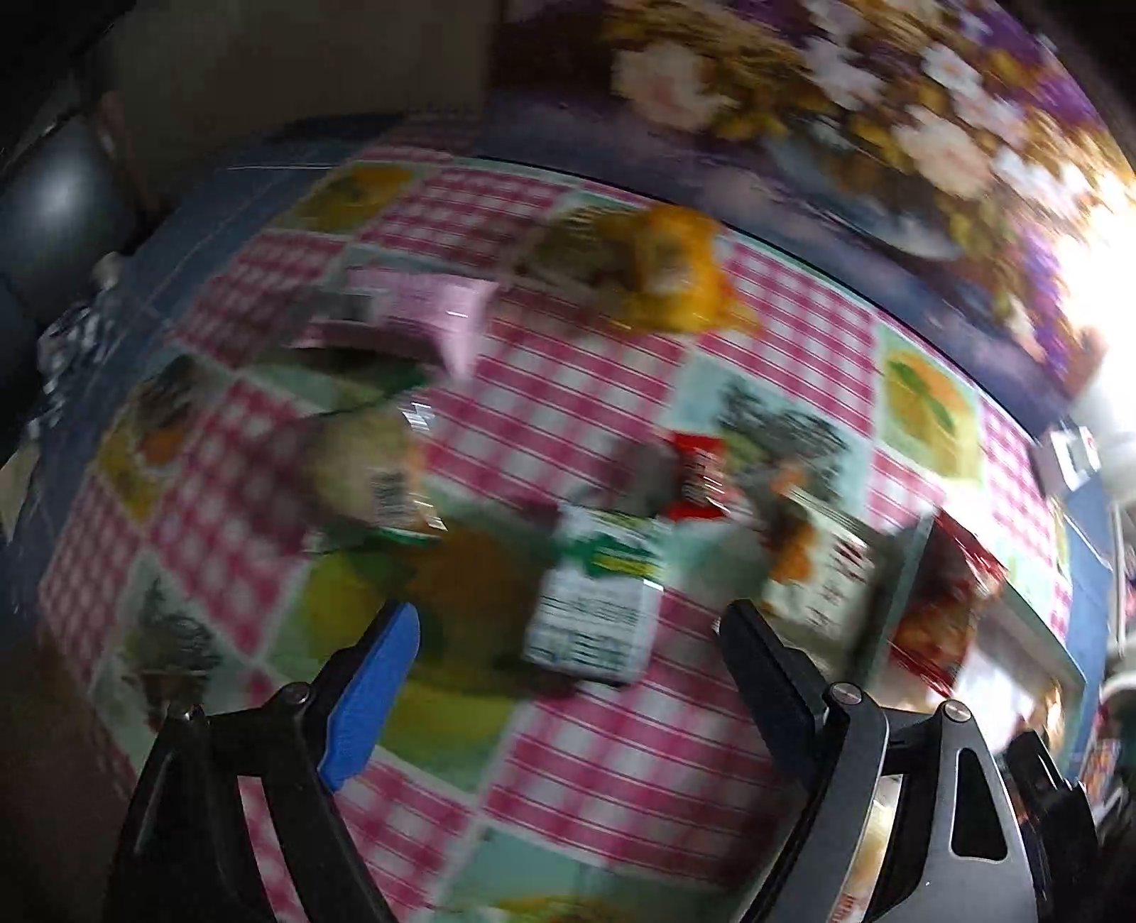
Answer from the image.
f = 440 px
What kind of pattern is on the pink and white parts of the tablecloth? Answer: They have a checked, gingham-like pattern.
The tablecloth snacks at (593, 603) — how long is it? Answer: 6.2 cm.
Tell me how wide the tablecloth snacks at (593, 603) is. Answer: 4.4 cm.
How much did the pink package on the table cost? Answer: I can't tell its price from here.
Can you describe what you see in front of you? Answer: I see a table covered with a patterned cloth, with several small packages spread out on it. There is a tray holding some packages on the right, and a large floral picture behind the table. My two gripper fingers are in the foreground, and the view is somewhat blurry.
